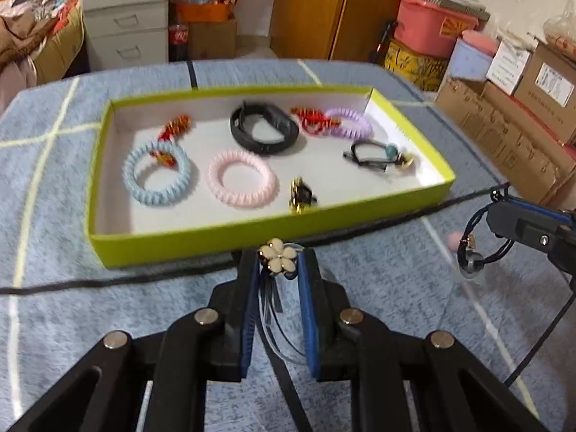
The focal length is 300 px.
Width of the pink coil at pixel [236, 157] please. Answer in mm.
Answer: About 52 mm across.
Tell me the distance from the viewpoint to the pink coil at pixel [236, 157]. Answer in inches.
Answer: About 9.4 in.
